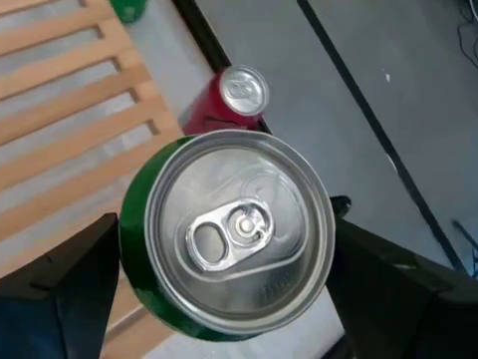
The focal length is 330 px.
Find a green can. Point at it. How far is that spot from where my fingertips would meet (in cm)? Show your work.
Where the fingertips would meet: at (224, 234), depth ≈ 10.9 cm
Green can: at (227, 218), depth ≈ 8.8 cm
Forward = object depth - fingertip depth = 8.8 - 10.9 = -2.1 cm
Right of the fingertips ≈ -0.1 cm
Down from the fingertips ≈ -0.8 cm
Total distance = sqrt(forward^2 + right^2 + down^2) = sqrt((-2.1)^2 + (-0.1)^2 + (-0.8)^2) = 2.2 cm
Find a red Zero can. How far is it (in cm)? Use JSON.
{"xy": [231, 101], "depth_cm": 32.9}
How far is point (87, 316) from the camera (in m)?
0.075
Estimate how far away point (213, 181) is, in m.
0.092
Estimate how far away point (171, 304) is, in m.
0.083
